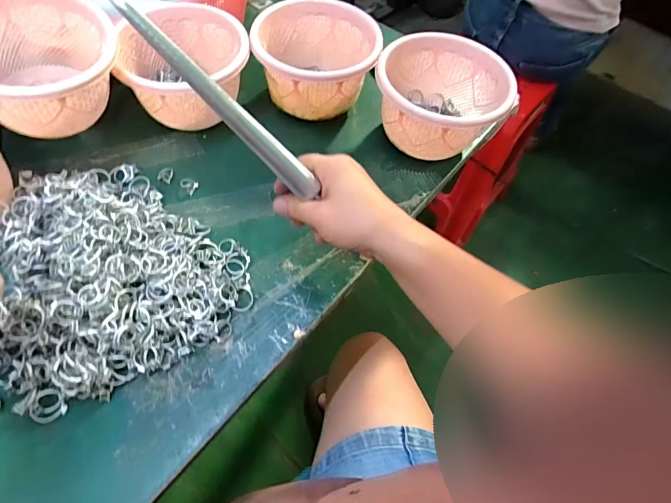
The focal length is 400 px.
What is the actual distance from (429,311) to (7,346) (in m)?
0.35

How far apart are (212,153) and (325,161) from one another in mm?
204

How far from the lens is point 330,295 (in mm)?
392

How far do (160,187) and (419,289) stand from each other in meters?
0.30

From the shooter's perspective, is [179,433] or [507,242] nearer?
[179,433]

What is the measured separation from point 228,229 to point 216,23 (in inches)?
10.09

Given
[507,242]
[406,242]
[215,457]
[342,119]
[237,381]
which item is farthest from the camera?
[507,242]

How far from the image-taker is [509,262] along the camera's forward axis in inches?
52.63

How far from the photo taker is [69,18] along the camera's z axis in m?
0.40

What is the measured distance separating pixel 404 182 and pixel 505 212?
1.03m

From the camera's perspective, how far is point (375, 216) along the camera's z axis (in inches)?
11.93

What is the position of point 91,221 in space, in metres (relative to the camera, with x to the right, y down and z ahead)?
(-0.220, -0.027, 0.353)

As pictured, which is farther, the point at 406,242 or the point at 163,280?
the point at 163,280

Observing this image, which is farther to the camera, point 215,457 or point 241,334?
point 215,457

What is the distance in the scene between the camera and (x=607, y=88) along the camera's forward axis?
1.38m

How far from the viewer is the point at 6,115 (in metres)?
0.35

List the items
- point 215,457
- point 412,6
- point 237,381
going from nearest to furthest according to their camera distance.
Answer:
point 237,381 < point 215,457 < point 412,6

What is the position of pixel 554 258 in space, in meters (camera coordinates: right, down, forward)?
(0.672, 0.020, 1.282)

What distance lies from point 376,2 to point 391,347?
1.75 m

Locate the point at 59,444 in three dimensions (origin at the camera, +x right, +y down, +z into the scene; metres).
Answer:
(-0.215, 0.150, 0.302)

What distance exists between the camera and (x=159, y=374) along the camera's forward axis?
13.27 inches

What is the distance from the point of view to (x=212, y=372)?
0.34 metres

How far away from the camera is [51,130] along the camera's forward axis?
38.0 cm
